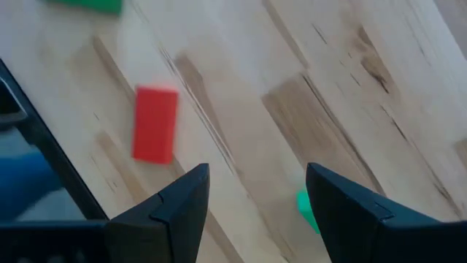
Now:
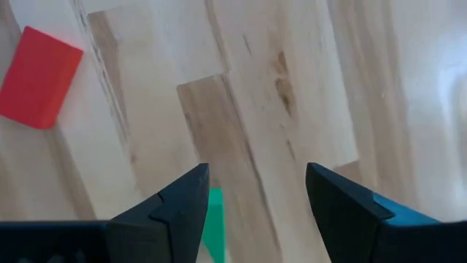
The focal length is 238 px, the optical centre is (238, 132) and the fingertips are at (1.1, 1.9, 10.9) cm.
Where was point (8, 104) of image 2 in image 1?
[140, 150]
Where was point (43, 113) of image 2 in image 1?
[163, 151]
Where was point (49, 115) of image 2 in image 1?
[167, 151]
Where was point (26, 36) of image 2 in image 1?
[139, 95]
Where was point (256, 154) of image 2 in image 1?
[358, 144]
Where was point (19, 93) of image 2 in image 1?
[145, 140]
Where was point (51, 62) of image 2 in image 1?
[159, 109]
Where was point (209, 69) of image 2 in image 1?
[287, 71]
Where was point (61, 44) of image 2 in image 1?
[163, 93]
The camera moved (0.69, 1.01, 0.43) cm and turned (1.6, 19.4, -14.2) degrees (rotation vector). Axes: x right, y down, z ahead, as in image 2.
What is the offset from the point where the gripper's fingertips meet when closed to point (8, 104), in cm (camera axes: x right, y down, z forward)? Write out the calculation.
Same point in image 1: (140, 150)
Lens distortion: small
With the camera's turn undone = (140, 150) rotated by (-1.6, -19.4, 14.2) degrees = (23, 120)
Disparity in y = 120 - 104 = 16 px
Pixels from centre = 120 - 132 = -12 px
Depth = (focal length * move down - pixels from centre * move ahead) / disparity = (238 * 1.01 - (-12) * 0.43) / 16 = (240.38 - (-5.16)) / 16 = 245.54 / 16 = 15.3 cm
Right of the camera ≈ -15.0 cm
Down from the camera ≈ -1.8 cm
Offset = (right, down, depth) - fingertips = (-15.0, -1.8, 15.3) - (1.1, 1.9, 10.9) = (-16.1, -3.7, 4.4) cm
Between the fingers? no
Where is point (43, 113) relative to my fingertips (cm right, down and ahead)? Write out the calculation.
Same point in image 1: (163, 151)
Lens distortion: small
With the camera's turn undone = (163, 151) rotated by (-1.6, -19.4, 14.2) degrees = (56, 128)
Disparity in y = 128 - 113 = 15 px
Pixels from centre = 128 - 132 = -4 px
Depth = (focal length * move down - pixels from centre * move ahead) / disparity = (238 * 1.01 - (-4) * 0.43) / 15 = (240.38 - (-1.72)) / 15 = 242.1 / 15 = 16.1 cm
Right of the camera ≈ -13.4 cm
Down from the camera ≈ -1.3 cm
Offset = (right, down, depth) - fingertips = (-13.4, -1.3, 16.1) - (1.1, 1.9, 10.9) = (-14.5, -3.2, 5.2) cm
Between the fingers? no
